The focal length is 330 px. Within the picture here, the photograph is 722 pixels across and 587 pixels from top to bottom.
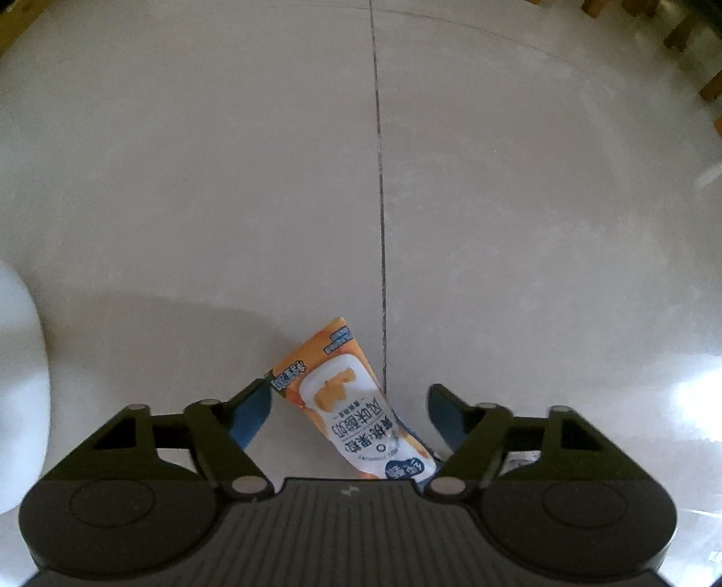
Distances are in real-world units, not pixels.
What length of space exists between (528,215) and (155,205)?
0.261 meters

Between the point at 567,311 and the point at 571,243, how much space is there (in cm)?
5.6

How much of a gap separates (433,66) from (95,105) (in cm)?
32.1

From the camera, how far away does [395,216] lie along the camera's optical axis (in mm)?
203

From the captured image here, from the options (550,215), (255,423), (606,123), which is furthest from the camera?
(606,123)

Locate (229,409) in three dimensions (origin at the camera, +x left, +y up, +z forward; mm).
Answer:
(38, -31, 100)

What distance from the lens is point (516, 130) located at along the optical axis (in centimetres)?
23.3

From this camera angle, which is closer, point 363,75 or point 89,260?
point 89,260

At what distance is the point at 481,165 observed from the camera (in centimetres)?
21.9

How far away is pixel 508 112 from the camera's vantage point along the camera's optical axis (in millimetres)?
238

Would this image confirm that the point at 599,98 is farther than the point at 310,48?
Yes

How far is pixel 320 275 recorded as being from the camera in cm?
19.0

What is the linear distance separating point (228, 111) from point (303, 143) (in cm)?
7.1

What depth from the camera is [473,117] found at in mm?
230

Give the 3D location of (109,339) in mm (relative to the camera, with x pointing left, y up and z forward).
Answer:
(148, -15, 169)

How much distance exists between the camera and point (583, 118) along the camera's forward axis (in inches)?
10.02

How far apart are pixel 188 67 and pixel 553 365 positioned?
1.254 ft

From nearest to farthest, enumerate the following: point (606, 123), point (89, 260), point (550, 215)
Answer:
point (89, 260) < point (550, 215) < point (606, 123)

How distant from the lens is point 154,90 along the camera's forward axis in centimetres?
21.0

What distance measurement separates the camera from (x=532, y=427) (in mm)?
79

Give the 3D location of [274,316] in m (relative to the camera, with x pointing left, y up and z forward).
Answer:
(0.041, -0.001, 0.183)

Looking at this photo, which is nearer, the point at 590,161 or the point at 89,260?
the point at 89,260

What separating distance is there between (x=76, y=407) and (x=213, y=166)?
18.5cm
